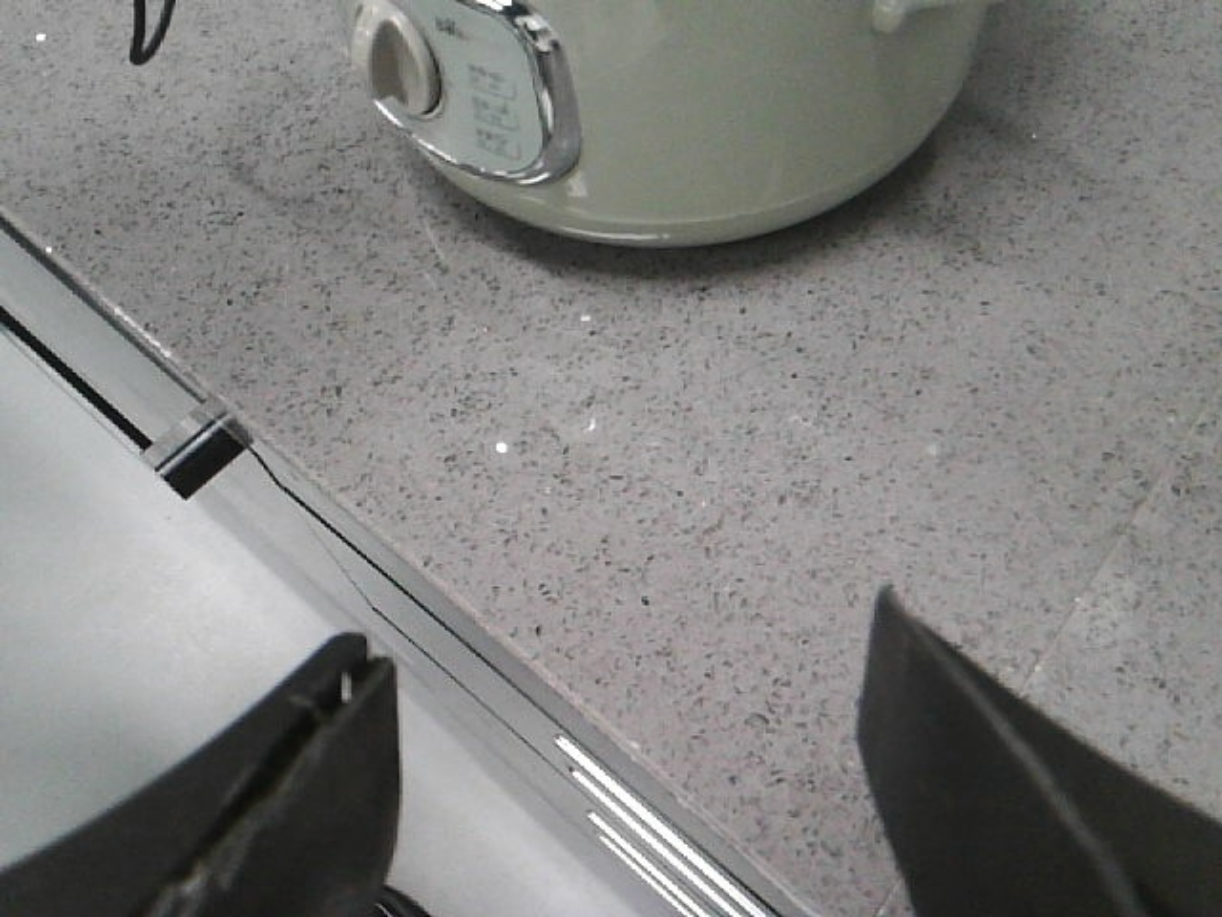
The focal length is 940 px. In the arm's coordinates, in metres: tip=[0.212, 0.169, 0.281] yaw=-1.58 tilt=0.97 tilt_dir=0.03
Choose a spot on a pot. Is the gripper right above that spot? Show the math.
Pot: pixel (726, 115)
Going straight down, the gripper lands at: (667, 913)
Gap right in the picture ≈ 0.030 m
Gap up in the picture ≈ 0.209 m
Picture right, in the arm's axes = (cos(yaw), sin(yaw)) = (cos(-1.58), sin(-1.58)) = (-0.009, -1.000)
Picture up, in the arm's axes = (-sin(yaw), cos(yaw)) = (1.000, -0.009)
Move = gap right × picture right + gap up × picture up = 0.030 × (-0.009, -1.000) + 0.209 × (1.000, -0.009) = (0.209, -0.032) m
Target = tip + move = (0.212, 0.169) + (0.209, -0.032) = (0.421, 0.137) m
Distance to move = √(0.209² + (-0.032)²) = 0.211 m
Lined up (within 0.02 m)? 0.211 ≥ 0.02, so no
